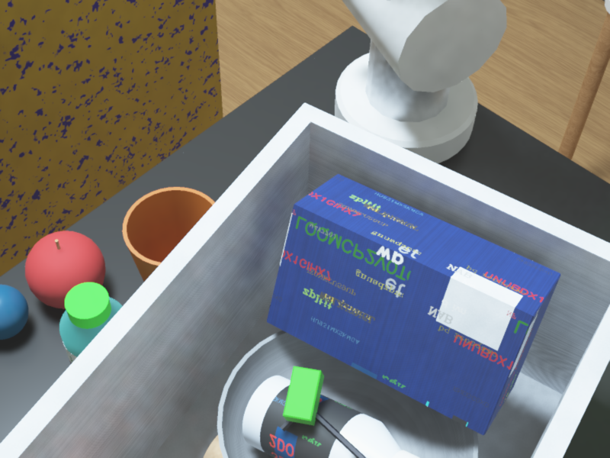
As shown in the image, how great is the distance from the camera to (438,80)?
77.9cm

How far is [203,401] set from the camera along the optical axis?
700 millimetres

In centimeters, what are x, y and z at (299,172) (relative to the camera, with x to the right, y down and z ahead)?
(-0.4, -4.1, 67.6)

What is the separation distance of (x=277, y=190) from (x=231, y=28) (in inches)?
57.93

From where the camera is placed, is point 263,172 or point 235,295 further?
point 235,295

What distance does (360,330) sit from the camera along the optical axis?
610mm

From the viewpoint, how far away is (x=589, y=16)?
83.12 inches

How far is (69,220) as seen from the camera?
3.876ft

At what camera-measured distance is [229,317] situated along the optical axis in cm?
68.2

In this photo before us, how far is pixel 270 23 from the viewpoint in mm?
2071

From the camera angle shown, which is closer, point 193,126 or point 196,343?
point 196,343

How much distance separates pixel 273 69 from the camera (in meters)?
1.98

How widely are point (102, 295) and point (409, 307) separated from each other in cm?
21.4

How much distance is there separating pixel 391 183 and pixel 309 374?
0.15 m

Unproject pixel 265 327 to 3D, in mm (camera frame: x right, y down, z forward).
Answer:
(-31, 79, 741)

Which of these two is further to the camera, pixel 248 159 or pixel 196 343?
pixel 248 159

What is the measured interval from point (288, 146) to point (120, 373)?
7.54 inches
